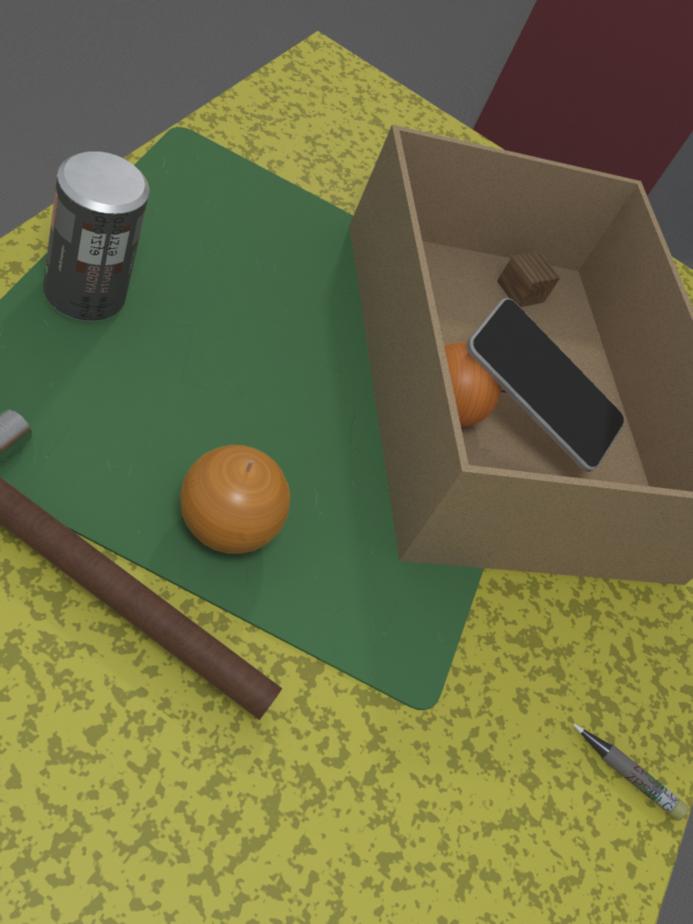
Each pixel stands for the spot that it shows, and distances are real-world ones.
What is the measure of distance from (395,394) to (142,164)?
0.346 metres

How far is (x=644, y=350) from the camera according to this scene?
0.947 m

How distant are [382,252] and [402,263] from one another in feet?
0.194

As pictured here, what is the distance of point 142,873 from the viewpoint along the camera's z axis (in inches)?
23.39

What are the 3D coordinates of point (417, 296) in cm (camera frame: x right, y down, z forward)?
(5.6, -13.1, 80.8)

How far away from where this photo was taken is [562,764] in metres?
0.727

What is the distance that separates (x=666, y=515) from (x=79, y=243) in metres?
0.481

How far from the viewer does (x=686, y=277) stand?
1146 mm

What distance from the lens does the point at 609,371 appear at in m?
0.995

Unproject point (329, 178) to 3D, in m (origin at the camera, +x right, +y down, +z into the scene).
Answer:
(-0.017, -0.289, 1.042)

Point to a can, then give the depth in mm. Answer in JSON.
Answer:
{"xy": [94, 235], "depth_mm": 747}

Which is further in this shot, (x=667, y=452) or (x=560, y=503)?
(x=667, y=452)

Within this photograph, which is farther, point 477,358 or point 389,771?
point 477,358

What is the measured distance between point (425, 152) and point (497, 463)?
0.970ft

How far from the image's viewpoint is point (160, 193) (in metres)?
0.942

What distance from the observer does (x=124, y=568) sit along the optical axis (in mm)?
707

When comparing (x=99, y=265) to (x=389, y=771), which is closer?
(x=389, y=771)

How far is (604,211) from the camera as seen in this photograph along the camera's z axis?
1013 millimetres

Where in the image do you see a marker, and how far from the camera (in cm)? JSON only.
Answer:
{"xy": [637, 776], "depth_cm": 72.6}
